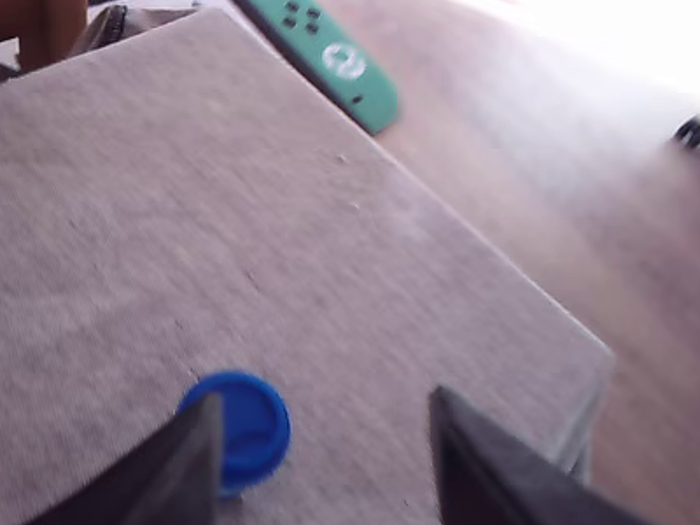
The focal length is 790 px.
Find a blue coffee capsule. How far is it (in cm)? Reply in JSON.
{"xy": [237, 426], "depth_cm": 25.4}
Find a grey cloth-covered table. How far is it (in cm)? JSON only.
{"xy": [42, 286], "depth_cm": 30.6}
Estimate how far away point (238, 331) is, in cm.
32.4
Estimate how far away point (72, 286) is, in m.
0.311
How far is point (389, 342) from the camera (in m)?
0.347
